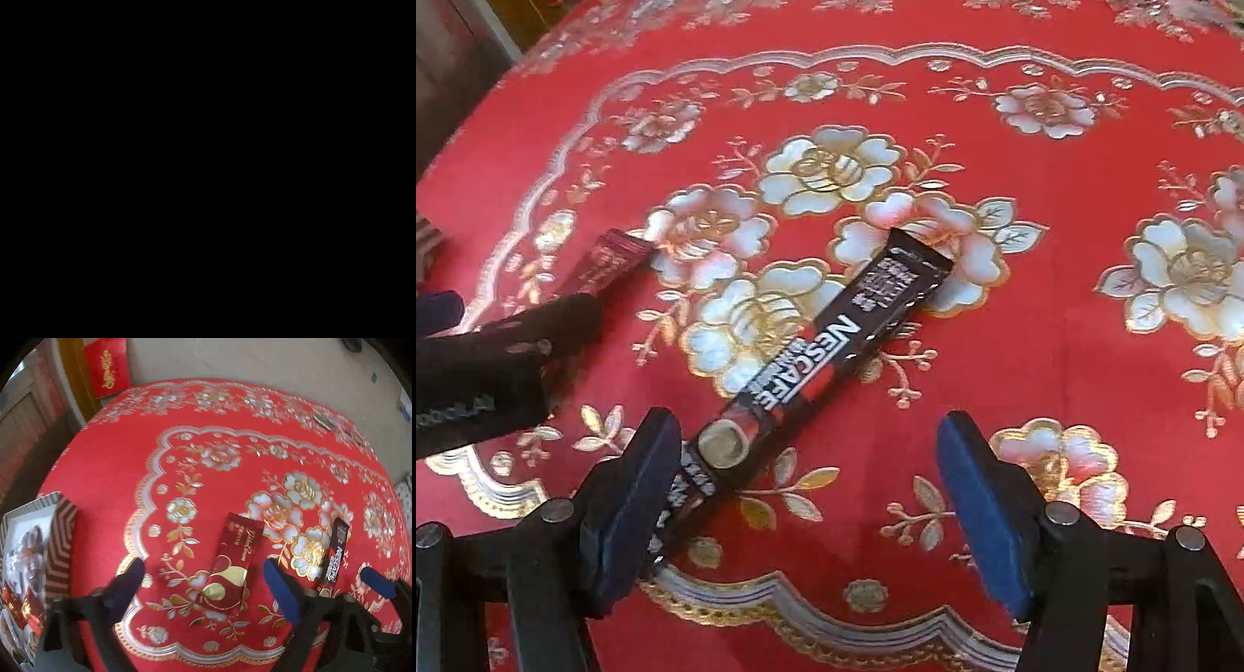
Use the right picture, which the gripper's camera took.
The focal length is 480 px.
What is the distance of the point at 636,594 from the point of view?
13.0 centimetres

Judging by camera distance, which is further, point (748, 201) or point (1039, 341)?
point (748, 201)

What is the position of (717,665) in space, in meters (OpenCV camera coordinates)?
(-0.033, 0.102, 0.117)

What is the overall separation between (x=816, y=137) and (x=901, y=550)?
0.172 m

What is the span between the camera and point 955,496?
4.03 inches

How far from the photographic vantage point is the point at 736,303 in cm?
17.1

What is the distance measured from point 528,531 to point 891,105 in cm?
21.5

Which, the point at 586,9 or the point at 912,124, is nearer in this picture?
the point at 912,124

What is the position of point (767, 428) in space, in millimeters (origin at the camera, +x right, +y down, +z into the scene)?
(-19, 27, 139)

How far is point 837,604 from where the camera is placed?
4.76 inches

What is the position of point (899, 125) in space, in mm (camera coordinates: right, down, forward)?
(32, -93, 196)

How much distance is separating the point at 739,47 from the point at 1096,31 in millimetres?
226

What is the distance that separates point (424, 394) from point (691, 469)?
0.080 metres

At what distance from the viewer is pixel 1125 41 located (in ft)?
0.656

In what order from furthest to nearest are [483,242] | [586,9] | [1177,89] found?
1. [586,9]
2. [483,242]
3. [1177,89]

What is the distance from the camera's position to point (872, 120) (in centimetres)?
20.1

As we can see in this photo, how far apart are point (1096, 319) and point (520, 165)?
34.2 centimetres

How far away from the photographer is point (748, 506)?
0.138 meters

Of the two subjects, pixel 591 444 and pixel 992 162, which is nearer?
pixel 591 444

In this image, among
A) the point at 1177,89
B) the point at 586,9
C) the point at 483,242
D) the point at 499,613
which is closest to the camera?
the point at 499,613

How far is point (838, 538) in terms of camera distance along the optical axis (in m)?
0.129

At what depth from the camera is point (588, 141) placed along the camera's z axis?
0.247 metres
